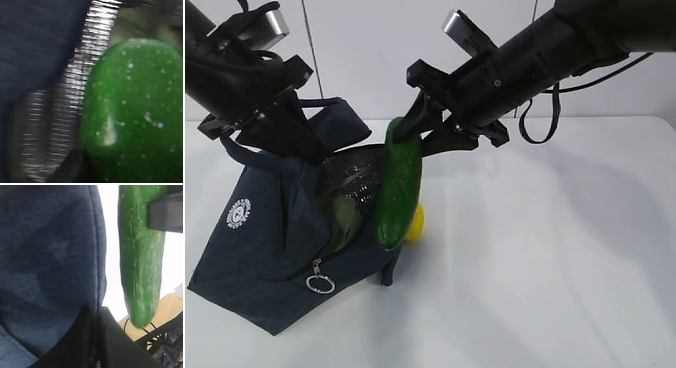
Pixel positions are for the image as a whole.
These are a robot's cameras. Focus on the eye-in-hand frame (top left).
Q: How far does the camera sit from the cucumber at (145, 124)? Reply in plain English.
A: The cucumber at (145, 124) lies at roughly 10.5 cm from the camera.
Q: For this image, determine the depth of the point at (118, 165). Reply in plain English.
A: Along the camera's viewing axis, the point at (118, 165) is 10.7 cm out.
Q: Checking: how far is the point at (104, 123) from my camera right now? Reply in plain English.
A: The point at (104, 123) lies at roughly 10.9 cm from the camera.
